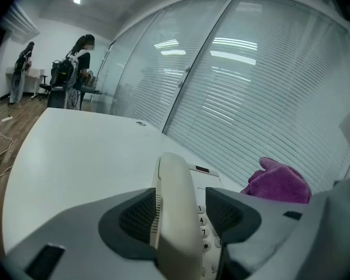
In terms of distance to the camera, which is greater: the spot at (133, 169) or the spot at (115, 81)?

the spot at (115, 81)

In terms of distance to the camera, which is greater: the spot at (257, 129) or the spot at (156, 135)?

the spot at (156, 135)

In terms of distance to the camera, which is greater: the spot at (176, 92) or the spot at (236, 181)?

the spot at (176, 92)

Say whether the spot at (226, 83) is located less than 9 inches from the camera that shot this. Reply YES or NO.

NO

